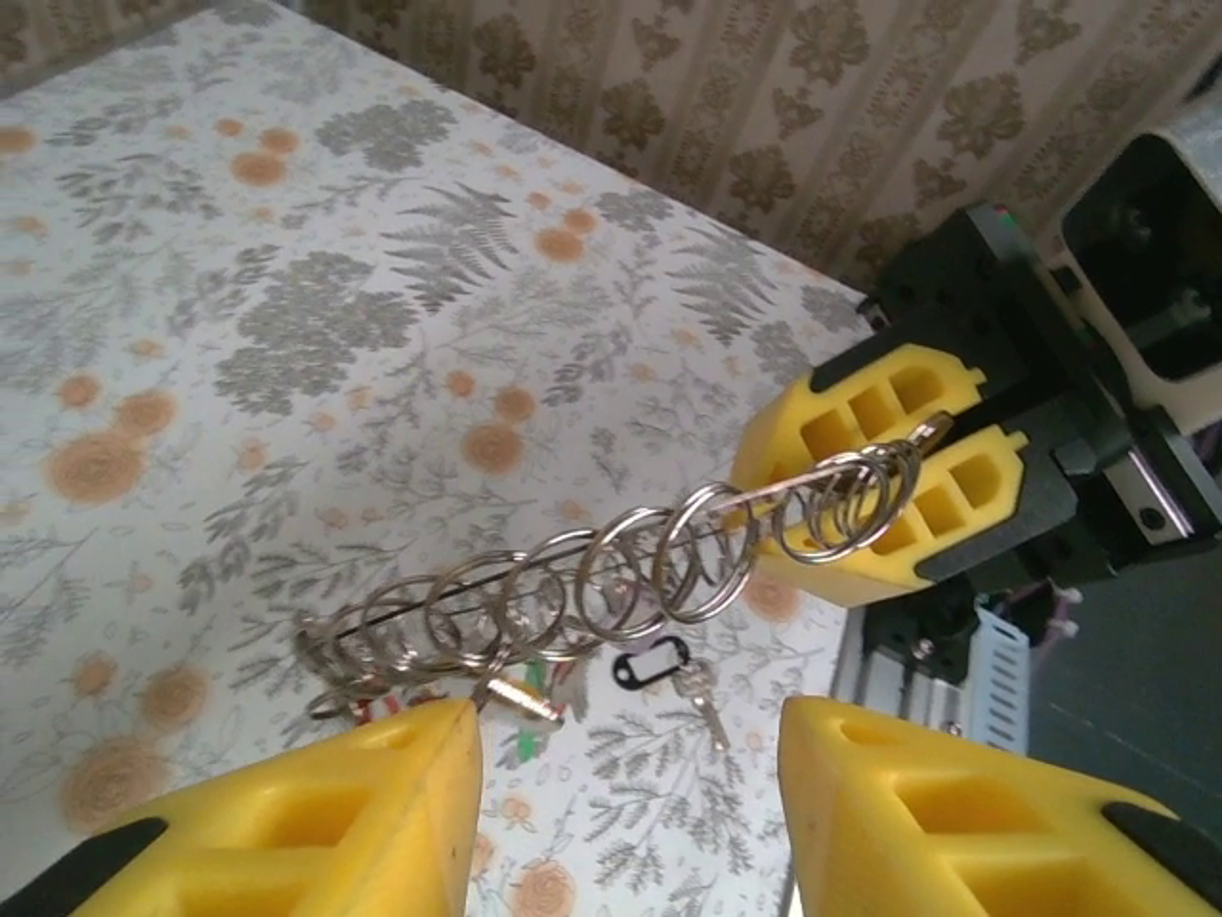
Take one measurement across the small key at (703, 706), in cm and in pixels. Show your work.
Actual size ≈ 5.0 cm
Edges: (689, 663), (718, 750)
Size in pixels = √((718 - 689)² + (750 - 663)²) = 92 px
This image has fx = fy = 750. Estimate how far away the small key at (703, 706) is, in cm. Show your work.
Depth = focal length · actual size / size in pixels = 750 · 5.0 / 92 = 40.8 cm
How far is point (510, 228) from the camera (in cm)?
61.3
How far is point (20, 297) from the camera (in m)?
0.453
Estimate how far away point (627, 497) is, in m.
0.492
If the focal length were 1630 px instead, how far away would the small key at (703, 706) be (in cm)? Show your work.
Depth = focal length · actual size / size in pixels = 1630 · 5.0 / 92 = 88.6 cm
